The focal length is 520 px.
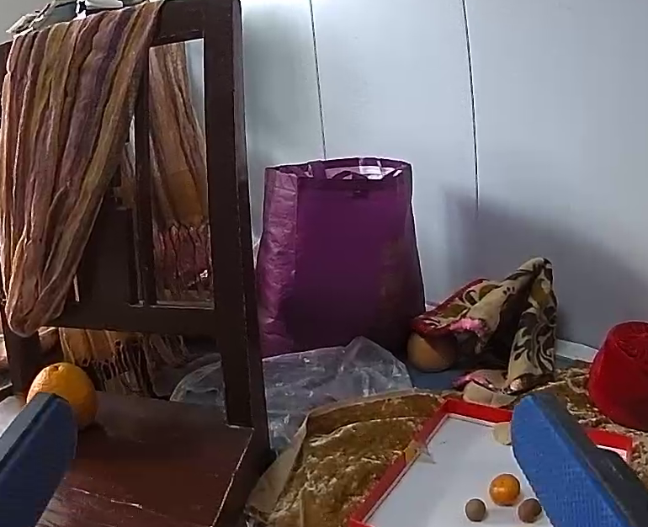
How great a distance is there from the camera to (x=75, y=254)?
543mm

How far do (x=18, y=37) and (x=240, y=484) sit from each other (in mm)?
595

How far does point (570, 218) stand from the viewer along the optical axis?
757 mm

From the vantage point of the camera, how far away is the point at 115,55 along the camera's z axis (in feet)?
1.71

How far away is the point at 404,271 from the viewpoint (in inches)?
30.06

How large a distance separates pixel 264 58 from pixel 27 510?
122.9 cm

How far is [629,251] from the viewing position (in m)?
0.69

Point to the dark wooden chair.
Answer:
(134,525)

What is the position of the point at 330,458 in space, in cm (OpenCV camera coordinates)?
(0.9, 22.5, 57.0)

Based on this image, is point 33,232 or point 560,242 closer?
point 33,232

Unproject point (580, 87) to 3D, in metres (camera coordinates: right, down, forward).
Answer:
(0.392, -0.261, 0.684)

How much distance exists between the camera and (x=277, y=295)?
2.398 feet

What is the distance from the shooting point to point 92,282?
0.56 m

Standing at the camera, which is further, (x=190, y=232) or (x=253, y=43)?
(x=253, y=43)

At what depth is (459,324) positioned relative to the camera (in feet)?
2.27

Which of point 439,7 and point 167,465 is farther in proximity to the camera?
point 439,7

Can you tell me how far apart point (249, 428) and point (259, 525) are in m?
0.11

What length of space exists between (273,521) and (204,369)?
251 millimetres
